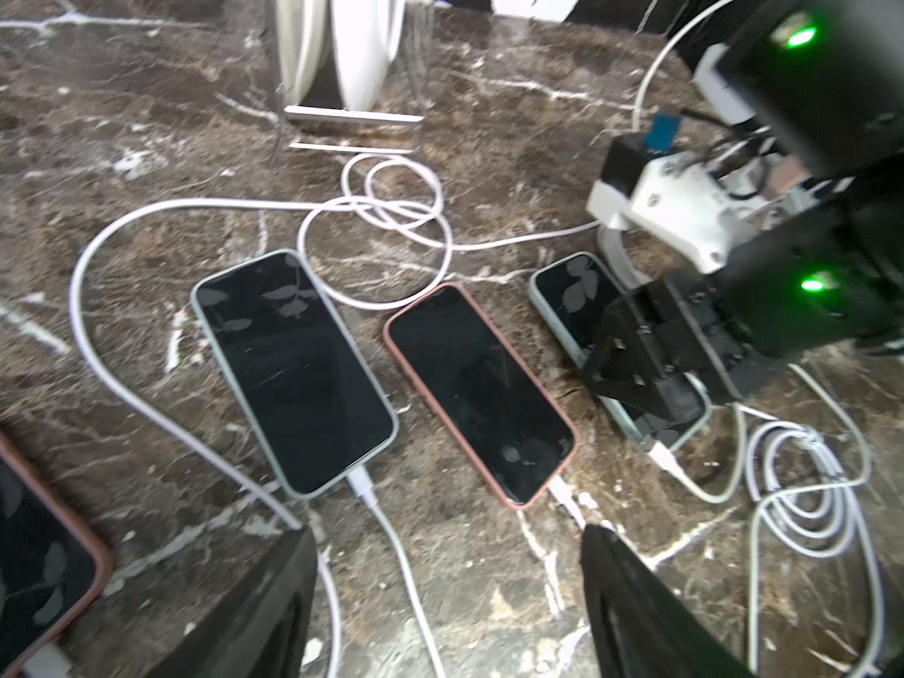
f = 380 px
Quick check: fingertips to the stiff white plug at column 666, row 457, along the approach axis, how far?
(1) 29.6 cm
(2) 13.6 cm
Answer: (2) 13.6 cm
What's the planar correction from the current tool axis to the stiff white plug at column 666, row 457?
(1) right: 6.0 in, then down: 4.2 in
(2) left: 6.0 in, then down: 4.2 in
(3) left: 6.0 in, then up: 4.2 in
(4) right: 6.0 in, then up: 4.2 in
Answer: (1) right: 6.0 in, then down: 4.2 in
